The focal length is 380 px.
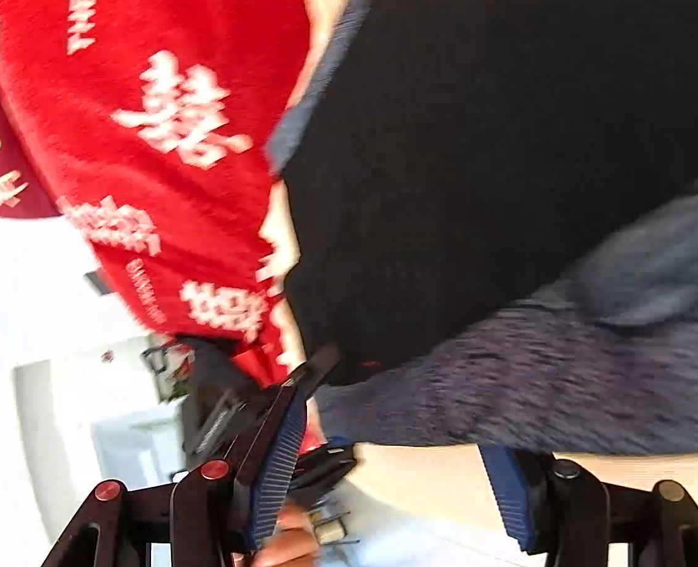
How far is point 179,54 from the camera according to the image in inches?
14.51

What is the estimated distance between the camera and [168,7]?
307 millimetres

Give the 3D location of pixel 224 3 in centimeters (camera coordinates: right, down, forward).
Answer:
(-14.2, -29.9, 31.5)

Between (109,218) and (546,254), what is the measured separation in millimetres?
771

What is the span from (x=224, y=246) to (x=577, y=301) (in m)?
0.686

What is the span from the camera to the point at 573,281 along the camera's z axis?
4.07 inches

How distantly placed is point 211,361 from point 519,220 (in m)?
1.330

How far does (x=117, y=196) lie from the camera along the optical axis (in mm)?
593

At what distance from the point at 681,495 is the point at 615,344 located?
0.049 metres

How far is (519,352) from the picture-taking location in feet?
0.382

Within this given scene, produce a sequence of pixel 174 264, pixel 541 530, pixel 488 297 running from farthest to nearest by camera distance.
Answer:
pixel 174 264 → pixel 488 297 → pixel 541 530

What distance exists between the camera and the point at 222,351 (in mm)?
1300

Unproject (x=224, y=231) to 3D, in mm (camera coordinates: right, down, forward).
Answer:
(-229, -95, 675)

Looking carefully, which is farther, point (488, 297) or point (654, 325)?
point (488, 297)

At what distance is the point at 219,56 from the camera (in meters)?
0.378

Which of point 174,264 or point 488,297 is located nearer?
point 488,297

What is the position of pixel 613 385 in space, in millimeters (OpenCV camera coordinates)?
(76, 30, 89)

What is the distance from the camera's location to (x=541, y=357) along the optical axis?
109 millimetres

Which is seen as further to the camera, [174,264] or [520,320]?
[174,264]

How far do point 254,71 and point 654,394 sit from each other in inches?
18.75

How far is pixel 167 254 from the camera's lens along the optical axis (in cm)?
75.0

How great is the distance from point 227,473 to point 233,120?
483 mm

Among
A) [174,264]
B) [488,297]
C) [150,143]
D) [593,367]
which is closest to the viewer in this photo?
[593,367]
